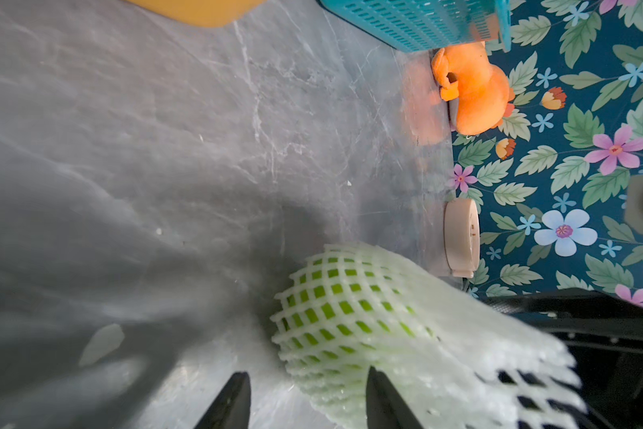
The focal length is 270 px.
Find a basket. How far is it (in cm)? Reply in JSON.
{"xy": [420, 19], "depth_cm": 21.9}
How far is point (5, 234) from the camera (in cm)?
7.1
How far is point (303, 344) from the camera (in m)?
0.125
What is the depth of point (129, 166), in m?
0.095
